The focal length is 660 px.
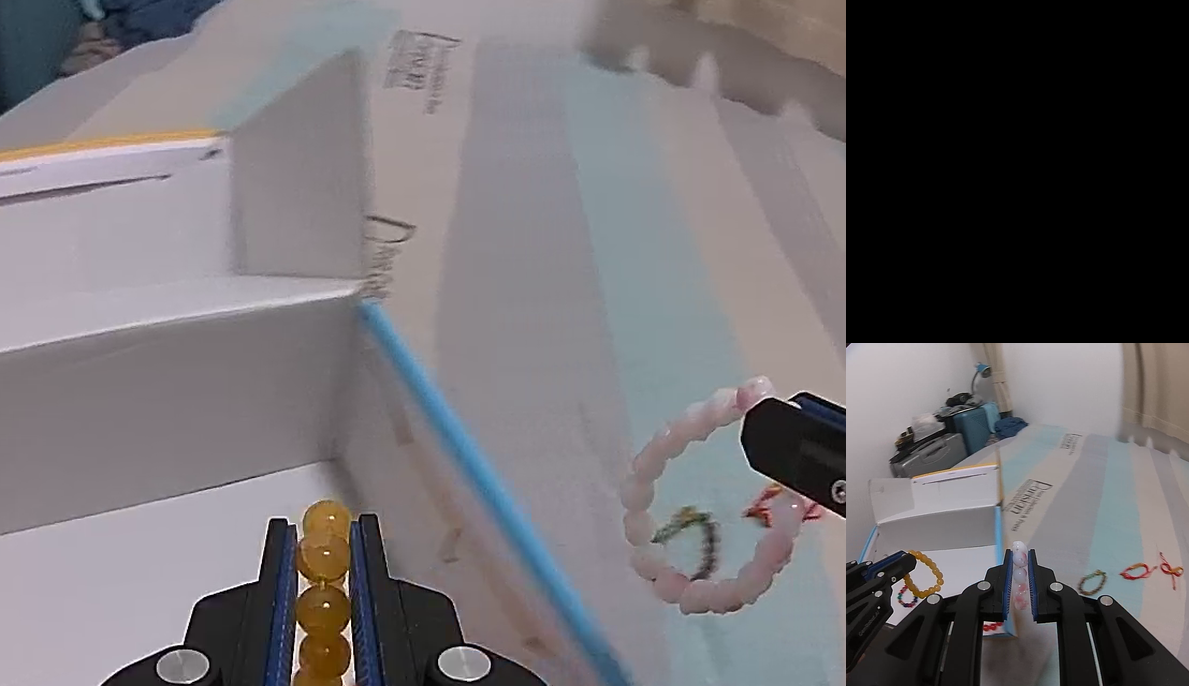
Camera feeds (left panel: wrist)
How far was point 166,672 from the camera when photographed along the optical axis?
6.8cm

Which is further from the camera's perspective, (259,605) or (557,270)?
(557,270)

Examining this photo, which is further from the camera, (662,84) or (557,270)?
(662,84)

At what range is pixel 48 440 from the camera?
0.272 m

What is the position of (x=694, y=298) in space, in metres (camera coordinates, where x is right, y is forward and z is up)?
(0.277, 0.631, 0.046)

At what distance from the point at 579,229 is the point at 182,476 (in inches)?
20.04

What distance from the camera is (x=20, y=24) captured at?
765 millimetres

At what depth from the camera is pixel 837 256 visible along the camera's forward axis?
2.675 feet

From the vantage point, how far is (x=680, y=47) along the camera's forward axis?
45.17 inches

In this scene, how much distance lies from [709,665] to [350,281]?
0.974ft

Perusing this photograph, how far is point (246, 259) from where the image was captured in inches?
19.82

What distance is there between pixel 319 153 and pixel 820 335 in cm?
59.1

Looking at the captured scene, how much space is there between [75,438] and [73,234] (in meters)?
0.231

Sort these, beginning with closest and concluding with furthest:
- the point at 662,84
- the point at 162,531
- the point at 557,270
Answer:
the point at 162,531, the point at 557,270, the point at 662,84

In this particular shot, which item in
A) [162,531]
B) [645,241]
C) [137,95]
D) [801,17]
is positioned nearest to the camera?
[162,531]

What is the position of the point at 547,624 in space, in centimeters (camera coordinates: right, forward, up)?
(4.8, 22.1, -10.0)

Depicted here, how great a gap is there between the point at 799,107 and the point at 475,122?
82.4 centimetres

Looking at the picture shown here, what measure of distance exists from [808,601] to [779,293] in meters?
0.428

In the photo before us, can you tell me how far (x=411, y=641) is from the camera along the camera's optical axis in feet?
0.274

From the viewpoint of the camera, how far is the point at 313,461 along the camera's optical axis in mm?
379

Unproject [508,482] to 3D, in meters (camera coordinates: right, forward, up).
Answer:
(0.054, 0.401, -0.085)

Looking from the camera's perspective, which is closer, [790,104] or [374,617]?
[374,617]

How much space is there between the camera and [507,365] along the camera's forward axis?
0.491m
